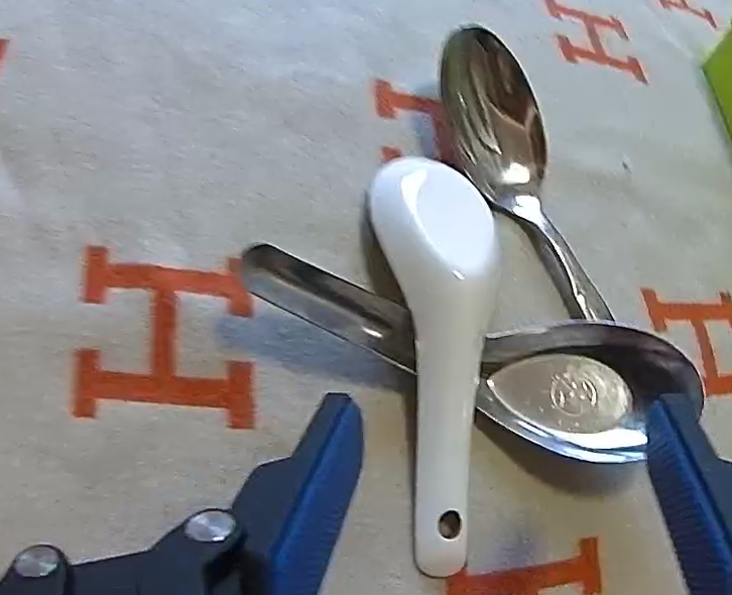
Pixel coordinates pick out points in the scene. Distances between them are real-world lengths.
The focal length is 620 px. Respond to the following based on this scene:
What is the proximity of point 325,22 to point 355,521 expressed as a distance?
6.59 inches

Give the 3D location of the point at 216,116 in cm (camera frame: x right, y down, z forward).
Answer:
(-4.8, -5.4, 18.2)

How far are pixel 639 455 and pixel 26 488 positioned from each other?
0.160 metres

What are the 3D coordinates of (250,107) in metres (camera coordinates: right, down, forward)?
(-0.038, -0.058, 0.187)

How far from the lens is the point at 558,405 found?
161mm

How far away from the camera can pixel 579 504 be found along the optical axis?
0.162 m

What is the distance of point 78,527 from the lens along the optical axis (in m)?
0.128

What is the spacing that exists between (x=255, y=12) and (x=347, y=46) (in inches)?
1.43

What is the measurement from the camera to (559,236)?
0.194 metres

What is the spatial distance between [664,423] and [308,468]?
0.063 meters

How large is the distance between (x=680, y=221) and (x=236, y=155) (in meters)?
0.167

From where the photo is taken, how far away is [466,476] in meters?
0.152

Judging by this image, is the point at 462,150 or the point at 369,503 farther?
the point at 462,150

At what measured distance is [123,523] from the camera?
0.432 ft

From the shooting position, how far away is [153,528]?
13.3cm

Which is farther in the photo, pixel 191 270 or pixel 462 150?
pixel 462 150

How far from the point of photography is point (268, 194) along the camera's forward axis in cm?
17.7

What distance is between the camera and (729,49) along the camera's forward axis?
9.97 inches

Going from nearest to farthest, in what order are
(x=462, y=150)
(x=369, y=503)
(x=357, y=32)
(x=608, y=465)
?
1. (x=369, y=503)
2. (x=608, y=465)
3. (x=462, y=150)
4. (x=357, y=32)

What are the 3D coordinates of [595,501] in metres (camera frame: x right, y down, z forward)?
(0.064, 0.060, 0.163)

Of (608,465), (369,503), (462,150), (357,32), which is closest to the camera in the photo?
(369,503)

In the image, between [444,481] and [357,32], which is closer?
[444,481]

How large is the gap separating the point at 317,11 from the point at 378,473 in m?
0.161
